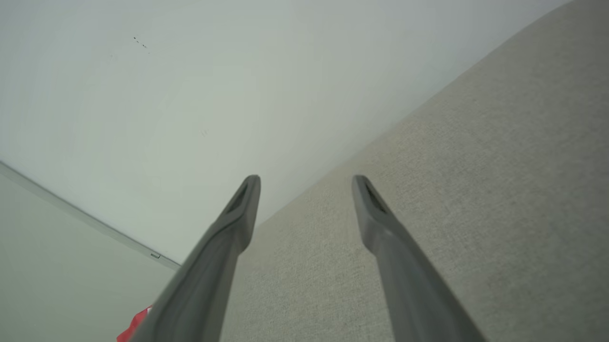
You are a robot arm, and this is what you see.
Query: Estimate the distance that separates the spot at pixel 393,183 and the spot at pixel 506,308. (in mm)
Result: 170
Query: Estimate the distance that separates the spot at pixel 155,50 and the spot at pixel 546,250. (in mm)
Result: 747
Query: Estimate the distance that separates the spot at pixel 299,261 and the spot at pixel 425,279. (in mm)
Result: 299
